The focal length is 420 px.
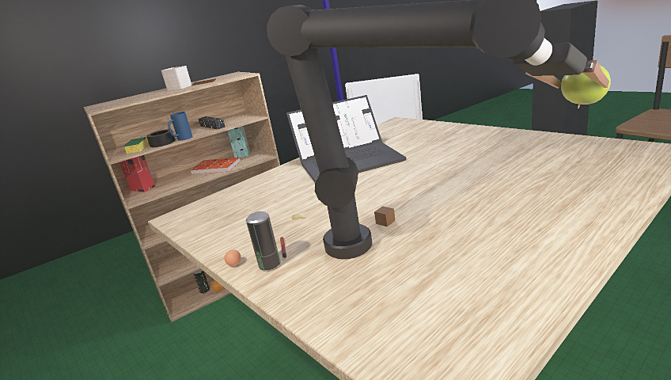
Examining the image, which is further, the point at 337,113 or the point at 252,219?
the point at 337,113

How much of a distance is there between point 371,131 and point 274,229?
697 mm

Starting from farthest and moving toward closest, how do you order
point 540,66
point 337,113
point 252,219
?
1. point 337,113
2. point 252,219
3. point 540,66

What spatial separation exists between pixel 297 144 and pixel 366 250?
755 millimetres

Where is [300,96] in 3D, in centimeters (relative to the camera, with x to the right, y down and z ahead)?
(-7.2, -18.9, 85.0)

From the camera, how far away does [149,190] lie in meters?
1.943

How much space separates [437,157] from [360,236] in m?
0.602

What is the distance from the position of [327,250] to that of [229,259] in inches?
9.27

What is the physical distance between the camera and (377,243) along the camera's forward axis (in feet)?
3.306

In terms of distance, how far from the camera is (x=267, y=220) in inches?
36.75

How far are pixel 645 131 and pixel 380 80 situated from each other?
4.449ft

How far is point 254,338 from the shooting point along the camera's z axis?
1.832 meters

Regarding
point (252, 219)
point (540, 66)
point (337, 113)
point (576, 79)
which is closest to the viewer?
point (540, 66)

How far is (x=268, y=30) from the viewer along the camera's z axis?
0.783 metres

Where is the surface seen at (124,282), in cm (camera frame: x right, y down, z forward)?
(-123.2, 53.9, 244.0)

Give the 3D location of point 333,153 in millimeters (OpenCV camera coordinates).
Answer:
(-4, -77, 888)

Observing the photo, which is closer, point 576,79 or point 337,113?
point 576,79

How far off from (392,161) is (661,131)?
150.1 centimetres

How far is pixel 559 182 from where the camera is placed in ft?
3.756

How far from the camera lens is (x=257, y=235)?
3.053 ft

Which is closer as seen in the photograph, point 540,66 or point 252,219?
point 540,66

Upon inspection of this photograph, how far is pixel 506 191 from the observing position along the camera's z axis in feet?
3.764

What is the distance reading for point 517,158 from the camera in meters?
1.339
